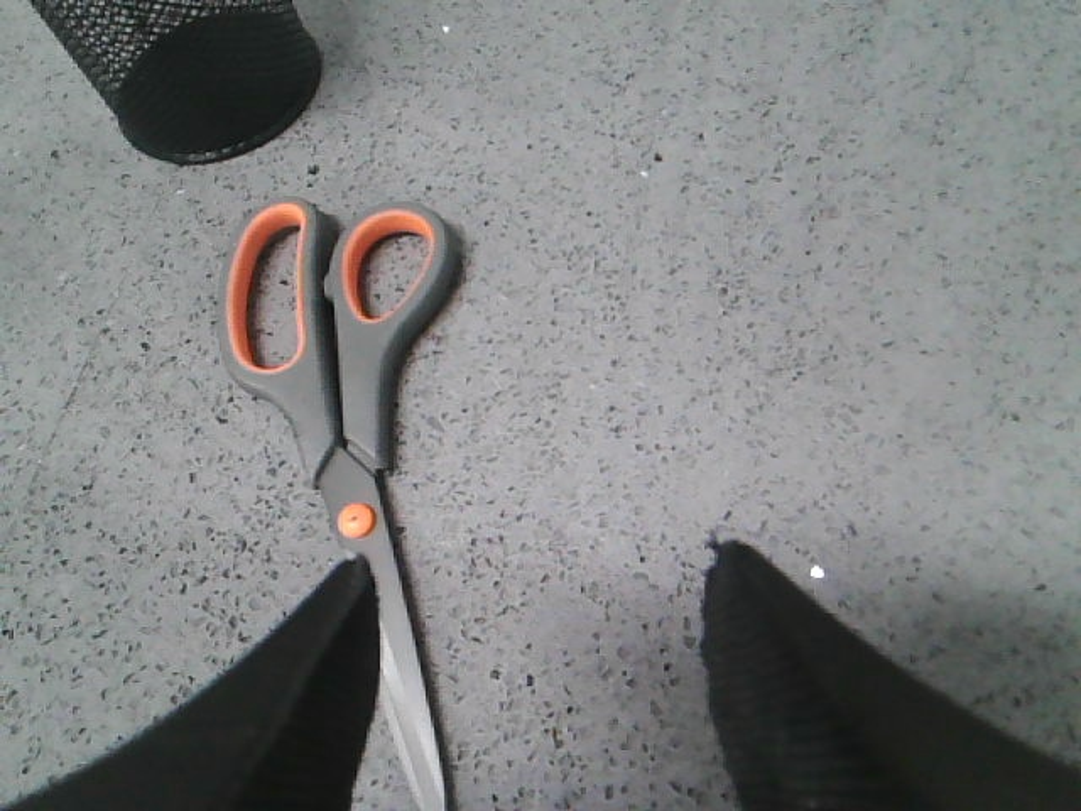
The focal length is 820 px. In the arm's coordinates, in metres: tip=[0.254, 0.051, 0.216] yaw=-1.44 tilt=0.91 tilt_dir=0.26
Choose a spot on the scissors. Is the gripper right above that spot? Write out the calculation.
Scissors: at (335, 387)
Spot straight below the gripper: (621, 726)
Gap right in the image ~ -0.079 m
Gap up in the image ~ 0.099 m
Image right, in the arm's axes = (cos(yaw), sin(yaw)) = (cos(-1.44), sin(-1.44)) = (0.130, -0.991)
Image up, in the arm's axes = (-sin(yaw), cos(yaw)) = (0.991, 0.130)
Move = gap right * image right + gap up * image up = -0.079 * (0.130, -0.991) + 0.099 * (0.991, 0.130) = (0.088, 0.091) m
New position = tip + move = (0.254, 0.051) + (0.088, 0.091) = (0.342, 0.142) m
Distance to move = sqrt(0.088**2 + 0.091**2) = 0.127 m
Lined up (within 0.02 m)? 0.127 >= 0.02, so no
